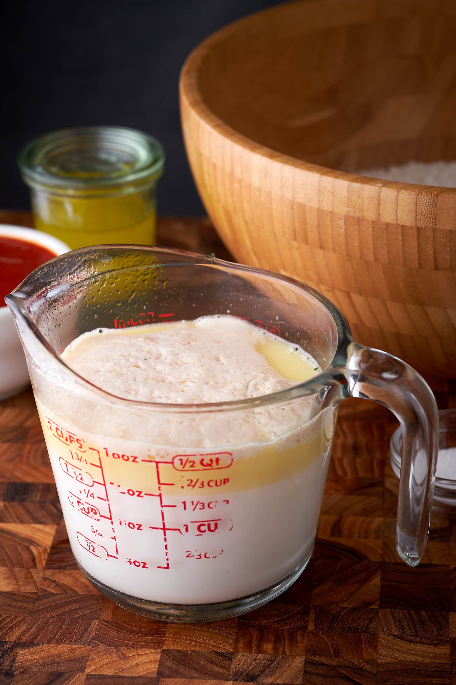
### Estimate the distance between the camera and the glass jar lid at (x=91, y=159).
around 66.5 cm

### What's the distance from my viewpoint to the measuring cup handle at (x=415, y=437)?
around 40.6 cm

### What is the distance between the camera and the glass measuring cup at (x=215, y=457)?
around 39.4 cm

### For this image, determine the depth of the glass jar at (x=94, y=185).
around 61.1 cm

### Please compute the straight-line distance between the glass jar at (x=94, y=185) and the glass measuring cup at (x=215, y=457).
around 25.6 cm

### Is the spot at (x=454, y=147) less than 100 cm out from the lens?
yes

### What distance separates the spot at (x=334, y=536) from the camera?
around 47.8 cm

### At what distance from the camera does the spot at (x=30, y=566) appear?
around 46.4 cm

